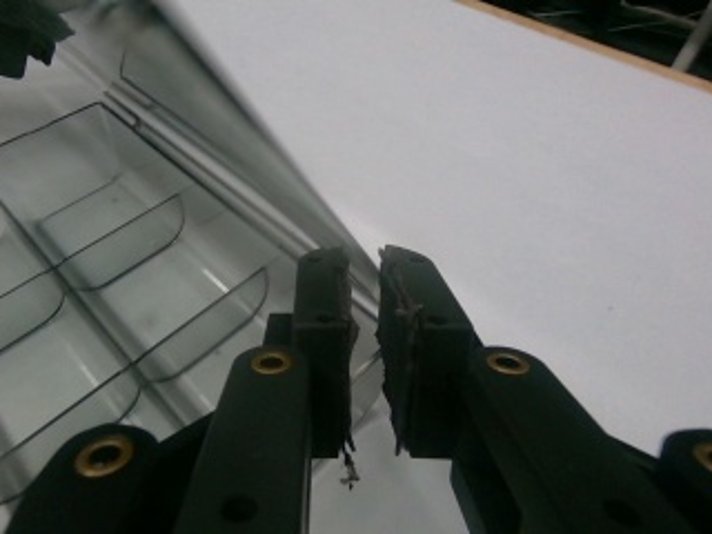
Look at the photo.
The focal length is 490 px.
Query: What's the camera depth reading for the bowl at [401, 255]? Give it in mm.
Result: I can't tell, because I don't see any bowl.
Query: Point to the tray, then give the depth in mm.
Result: [10, 290], 198 mm
